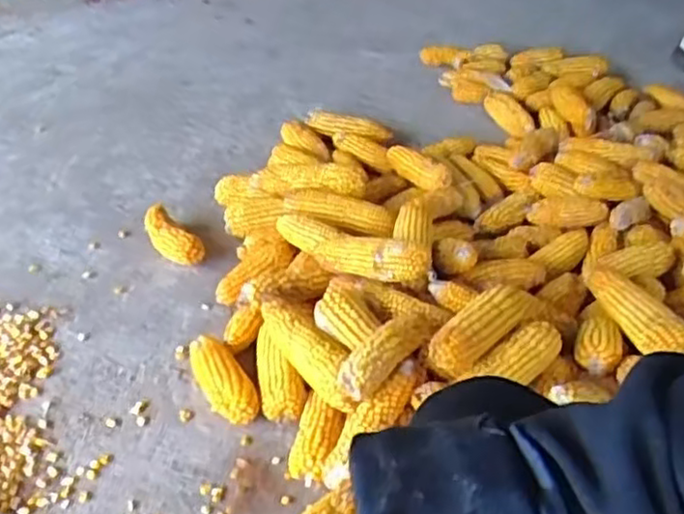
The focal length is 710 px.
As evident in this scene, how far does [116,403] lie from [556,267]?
62.8 centimetres

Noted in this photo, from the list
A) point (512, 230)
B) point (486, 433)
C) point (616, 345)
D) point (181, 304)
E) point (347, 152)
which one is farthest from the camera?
point (347, 152)

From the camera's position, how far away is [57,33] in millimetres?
1443

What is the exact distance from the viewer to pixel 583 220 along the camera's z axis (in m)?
1.12

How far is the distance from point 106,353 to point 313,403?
283mm

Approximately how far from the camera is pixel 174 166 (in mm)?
1201

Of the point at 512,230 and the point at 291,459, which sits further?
the point at 512,230

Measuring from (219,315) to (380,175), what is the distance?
15.30 inches

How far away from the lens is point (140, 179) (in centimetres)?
116.4

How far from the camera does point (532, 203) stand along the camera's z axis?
1.14 meters

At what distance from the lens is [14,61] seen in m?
1.36

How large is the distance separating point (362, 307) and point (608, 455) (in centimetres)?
56.7

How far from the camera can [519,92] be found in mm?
1454

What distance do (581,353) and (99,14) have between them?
122.0 centimetres

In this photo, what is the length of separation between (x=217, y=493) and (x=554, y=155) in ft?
2.70

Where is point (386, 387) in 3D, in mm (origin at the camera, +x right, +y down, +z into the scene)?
(48, 139, 750)

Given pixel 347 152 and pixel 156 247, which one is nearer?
pixel 156 247

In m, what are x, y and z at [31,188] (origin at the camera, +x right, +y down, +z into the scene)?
(-0.494, -0.109, 1.133)

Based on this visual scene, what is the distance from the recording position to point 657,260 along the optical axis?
102.7 cm

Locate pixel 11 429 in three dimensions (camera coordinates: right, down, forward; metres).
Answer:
(-0.372, 0.194, 0.803)

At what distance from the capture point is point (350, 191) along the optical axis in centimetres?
107.1

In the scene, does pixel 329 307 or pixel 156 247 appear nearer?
pixel 329 307

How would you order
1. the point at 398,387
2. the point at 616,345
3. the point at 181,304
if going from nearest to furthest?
the point at 398,387
the point at 616,345
the point at 181,304
